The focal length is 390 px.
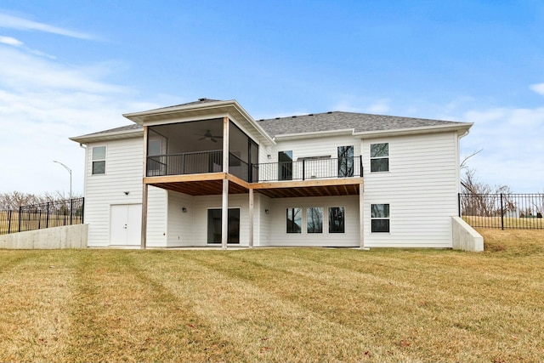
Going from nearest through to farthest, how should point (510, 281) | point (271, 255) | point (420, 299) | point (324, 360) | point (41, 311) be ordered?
point (324, 360) < point (41, 311) < point (420, 299) < point (510, 281) < point (271, 255)

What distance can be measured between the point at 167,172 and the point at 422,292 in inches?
485

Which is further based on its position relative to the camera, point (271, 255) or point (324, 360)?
point (271, 255)

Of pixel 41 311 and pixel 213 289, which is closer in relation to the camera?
pixel 41 311

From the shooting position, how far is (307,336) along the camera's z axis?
12.3 feet

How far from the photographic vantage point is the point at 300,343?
11.7ft

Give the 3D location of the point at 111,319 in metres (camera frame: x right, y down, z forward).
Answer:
(-1.69, 1.45, 4.15)

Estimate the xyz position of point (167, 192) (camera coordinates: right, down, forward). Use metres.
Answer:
(-4.09, 0.43, 15.49)

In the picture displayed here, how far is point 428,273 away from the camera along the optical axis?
7.54m

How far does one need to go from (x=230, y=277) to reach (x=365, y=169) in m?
9.80

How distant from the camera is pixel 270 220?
56.0 ft

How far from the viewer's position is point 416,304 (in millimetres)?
5008

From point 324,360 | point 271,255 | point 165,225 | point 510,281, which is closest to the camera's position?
point 324,360

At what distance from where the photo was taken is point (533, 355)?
3346 millimetres

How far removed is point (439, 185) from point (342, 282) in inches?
374

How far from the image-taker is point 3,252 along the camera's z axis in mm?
10672

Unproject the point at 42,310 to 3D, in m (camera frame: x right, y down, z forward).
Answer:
(-2.56, 1.44, 4.40)

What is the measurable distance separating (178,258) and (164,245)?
247 inches

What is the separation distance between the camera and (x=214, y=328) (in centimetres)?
395

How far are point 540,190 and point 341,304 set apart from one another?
105ft

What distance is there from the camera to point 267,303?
4973 mm

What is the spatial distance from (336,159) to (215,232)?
5936mm

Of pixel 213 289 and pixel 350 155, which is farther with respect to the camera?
pixel 350 155
